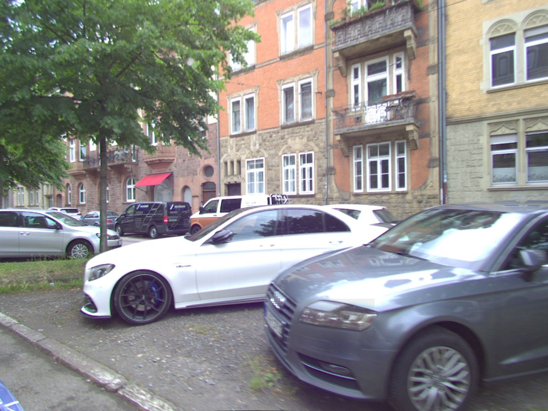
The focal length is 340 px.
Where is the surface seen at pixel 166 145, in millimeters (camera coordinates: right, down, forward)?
(-2965, -1615, 9251)

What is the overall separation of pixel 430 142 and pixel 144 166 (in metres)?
19.2

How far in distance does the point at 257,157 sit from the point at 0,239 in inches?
486

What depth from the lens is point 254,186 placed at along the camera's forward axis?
64.3 feet

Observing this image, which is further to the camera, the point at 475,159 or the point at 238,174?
the point at 238,174

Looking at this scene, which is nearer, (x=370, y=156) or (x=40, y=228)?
(x=40, y=228)

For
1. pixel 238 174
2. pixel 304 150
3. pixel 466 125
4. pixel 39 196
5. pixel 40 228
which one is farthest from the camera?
pixel 39 196

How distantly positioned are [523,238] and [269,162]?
15971mm

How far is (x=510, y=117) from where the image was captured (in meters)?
12.3

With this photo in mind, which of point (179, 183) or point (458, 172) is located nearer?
point (458, 172)

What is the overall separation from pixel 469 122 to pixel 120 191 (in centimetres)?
2376

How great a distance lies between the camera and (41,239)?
8.68 m

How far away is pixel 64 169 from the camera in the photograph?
1217 centimetres

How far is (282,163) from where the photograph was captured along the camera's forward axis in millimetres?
17730

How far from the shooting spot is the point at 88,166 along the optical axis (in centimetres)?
2958

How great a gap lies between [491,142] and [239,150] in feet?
38.7

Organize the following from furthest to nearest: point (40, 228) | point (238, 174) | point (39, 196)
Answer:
point (39, 196) → point (238, 174) → point (40, 228)

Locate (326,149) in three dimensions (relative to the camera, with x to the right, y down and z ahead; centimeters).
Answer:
(244, -255, 1616)

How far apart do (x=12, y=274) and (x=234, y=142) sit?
14145mm

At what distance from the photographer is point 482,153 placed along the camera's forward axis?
12819 millimetres

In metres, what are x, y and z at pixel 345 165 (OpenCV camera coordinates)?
(3.21, -1.75, 15.63)

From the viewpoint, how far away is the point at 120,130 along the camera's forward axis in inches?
253

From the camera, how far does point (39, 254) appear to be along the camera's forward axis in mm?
8698
